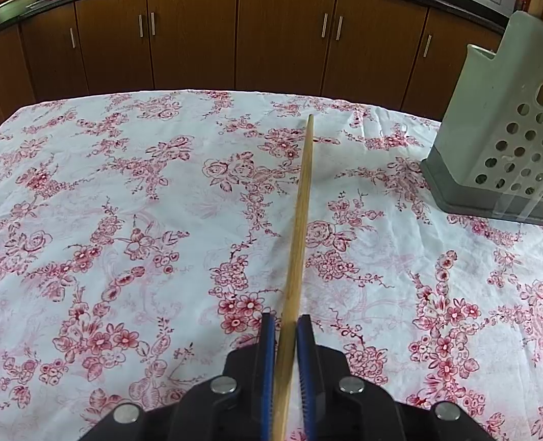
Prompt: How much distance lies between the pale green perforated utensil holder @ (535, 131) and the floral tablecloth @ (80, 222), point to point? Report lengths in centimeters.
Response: 27.2

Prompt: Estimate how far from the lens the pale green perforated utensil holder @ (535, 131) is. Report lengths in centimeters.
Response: 13.2

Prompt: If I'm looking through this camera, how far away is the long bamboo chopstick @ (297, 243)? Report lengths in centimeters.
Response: 15.0

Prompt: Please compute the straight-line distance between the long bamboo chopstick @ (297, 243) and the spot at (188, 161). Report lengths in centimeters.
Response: 9.6

